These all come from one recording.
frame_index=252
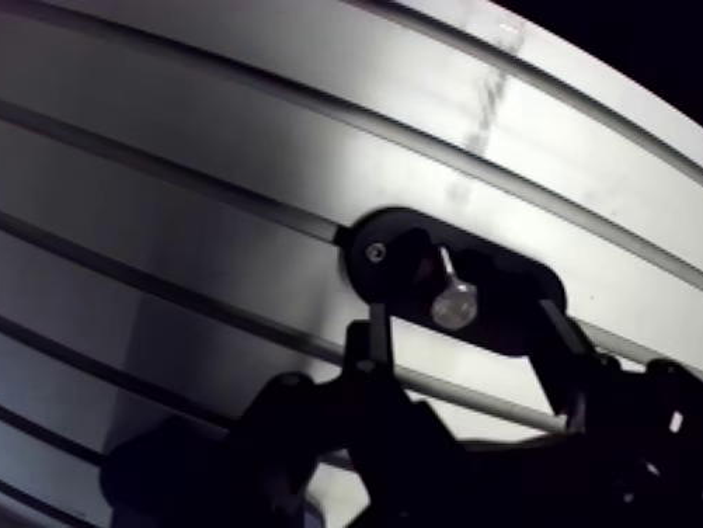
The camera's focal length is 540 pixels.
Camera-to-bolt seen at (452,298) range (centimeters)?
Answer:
Approximately 18.4 centimetres.
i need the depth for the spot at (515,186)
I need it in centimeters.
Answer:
Approximately 23.7 centimetres.
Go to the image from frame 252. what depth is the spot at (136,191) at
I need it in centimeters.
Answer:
Approximately 22.1 centimetres.
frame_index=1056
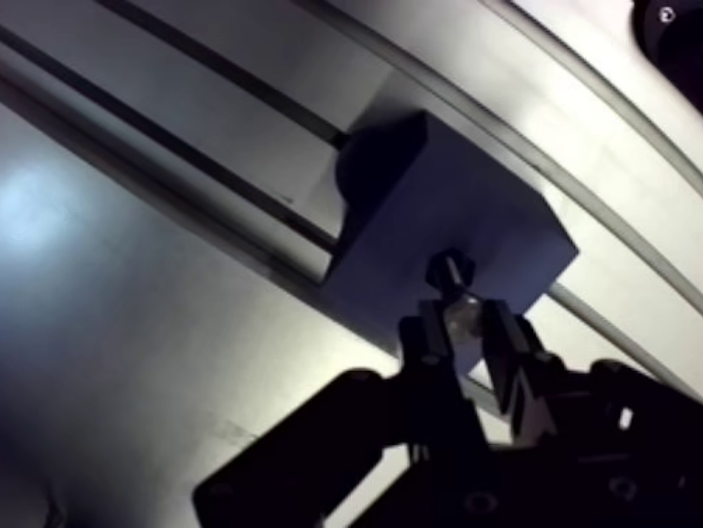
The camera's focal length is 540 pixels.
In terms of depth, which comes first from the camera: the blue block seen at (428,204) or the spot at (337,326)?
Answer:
The blue block seen at (428,204).
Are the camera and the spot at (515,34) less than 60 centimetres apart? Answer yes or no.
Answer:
Yes.
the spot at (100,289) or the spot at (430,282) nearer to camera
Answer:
The spot at (430,282).
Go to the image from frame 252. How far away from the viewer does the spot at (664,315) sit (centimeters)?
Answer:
Approximately 24.6 centimetres.
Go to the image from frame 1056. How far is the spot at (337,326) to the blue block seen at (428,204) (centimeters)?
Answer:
Approximately 11.8 centimetres.
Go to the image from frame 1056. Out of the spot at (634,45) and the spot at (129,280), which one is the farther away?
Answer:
The spot at (129,280).
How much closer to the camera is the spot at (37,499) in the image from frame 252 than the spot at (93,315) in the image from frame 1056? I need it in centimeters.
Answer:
6.7 centimetres.
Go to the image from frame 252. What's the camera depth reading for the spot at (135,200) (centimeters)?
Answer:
Approximately 22.2 centimetres.
